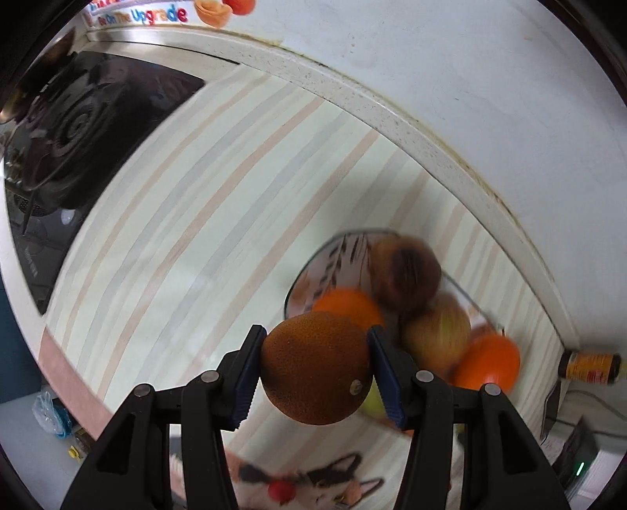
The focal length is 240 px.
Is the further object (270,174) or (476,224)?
(476,224)

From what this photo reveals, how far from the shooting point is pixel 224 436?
191mm

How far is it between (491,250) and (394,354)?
283 mm

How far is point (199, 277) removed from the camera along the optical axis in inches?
8.21

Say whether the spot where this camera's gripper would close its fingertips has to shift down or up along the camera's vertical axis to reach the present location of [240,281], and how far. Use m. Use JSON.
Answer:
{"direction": "up", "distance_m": 0.021}

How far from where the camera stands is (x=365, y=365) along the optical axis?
0.303ft

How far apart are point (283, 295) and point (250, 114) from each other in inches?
8.31

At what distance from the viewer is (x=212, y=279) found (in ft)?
0.691

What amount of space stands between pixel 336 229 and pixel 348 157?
8.7cm

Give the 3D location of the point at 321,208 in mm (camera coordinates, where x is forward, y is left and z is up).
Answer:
(234, -6, 58)

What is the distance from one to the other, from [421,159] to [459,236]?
0.345 ft

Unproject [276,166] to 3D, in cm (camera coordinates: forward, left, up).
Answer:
(23.3, 4.1, 10.4)

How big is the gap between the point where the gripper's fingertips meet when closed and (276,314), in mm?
93

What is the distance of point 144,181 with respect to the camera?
0.683 feet

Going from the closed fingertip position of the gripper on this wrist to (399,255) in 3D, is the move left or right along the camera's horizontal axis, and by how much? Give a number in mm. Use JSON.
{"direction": "right", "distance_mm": 62}

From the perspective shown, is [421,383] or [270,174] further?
[270,174]

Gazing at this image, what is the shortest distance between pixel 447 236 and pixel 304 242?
0.561 ft

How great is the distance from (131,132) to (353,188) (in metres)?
0.300

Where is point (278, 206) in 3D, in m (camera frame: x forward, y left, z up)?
(0.228, 0.036, 0.058)

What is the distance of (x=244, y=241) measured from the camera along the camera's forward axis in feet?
0.719

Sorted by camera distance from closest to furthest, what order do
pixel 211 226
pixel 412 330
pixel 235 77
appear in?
pixel 412 330 → pixel 211 226 → pixel 235 77

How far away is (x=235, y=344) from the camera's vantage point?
207 mm

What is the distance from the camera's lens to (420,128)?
0.219m

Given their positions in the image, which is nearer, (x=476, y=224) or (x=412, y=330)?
(x=412, y=330)

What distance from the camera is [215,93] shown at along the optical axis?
23.3 centimetres

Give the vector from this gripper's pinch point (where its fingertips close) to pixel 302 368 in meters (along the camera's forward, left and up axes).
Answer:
(-0.043, 0.005, -0.005)

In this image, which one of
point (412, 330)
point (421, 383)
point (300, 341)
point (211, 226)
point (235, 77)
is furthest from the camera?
point (235, 77)
